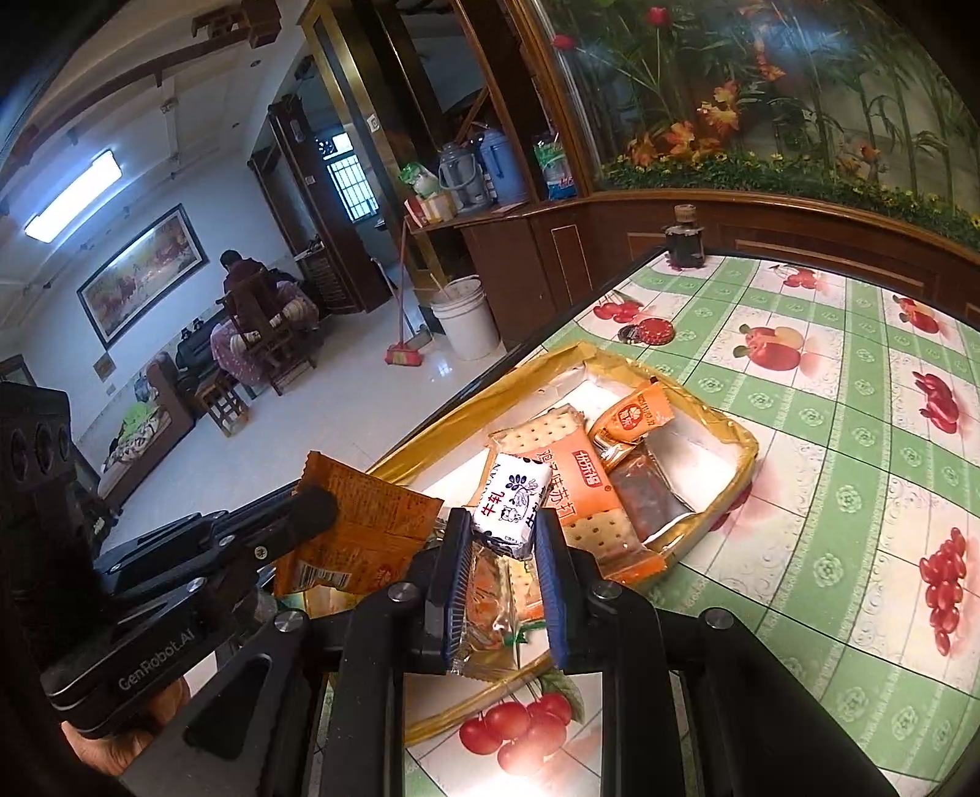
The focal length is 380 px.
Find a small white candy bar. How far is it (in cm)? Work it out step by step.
Pixel: (511, 505)
Opposite edges: (496, 551), (523, 457)
Size in the image = sqrt((523 - 496)^2 + (551 - 457)^2) = 98 px
Physical size: about 3.3 cm
Depth = focal length * physical size / size in the image = 380 * 3.3 / 98 = 12.8 cm
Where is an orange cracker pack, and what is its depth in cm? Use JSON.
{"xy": [581, 484], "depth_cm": 19.5}
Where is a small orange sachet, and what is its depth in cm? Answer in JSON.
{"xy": [633, 417], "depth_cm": 21.7}
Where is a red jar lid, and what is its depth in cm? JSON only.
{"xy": [654, 331], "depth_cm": 36.2}
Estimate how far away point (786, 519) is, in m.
0.184
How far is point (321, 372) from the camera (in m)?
2.763
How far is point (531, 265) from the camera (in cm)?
143.1
